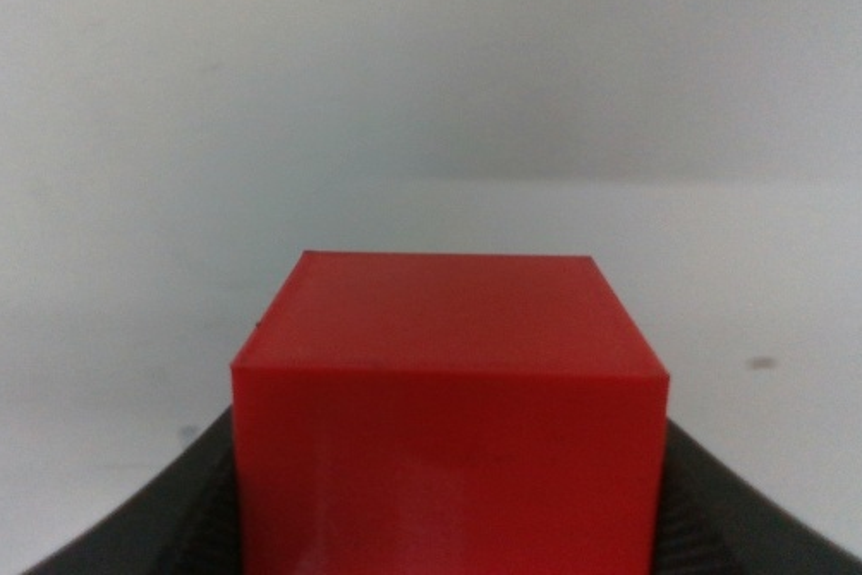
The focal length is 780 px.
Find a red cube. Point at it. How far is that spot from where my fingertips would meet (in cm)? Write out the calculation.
Where the fingertips would meet: at (438, 471), depth ~ 11.9 cm
Red cube: at (450, 378), depth ~ 9.3 cm
Ahead = object depth - fingertip depth = 9.3 - 11.9 = -2.6 cm
Right of the fingertips ~ 0.0 cm
Down from the fingertips ~ -1.8 cm
Straight-line distance = sqrt(ahead**2 + right**2 + down**2) = sqrt((-2.6)**2 + 0.0**2 + (-1.8)**2) = 3.2 cm
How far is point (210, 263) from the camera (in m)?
0.204
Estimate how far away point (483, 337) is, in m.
0.105
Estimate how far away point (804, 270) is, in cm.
18.9
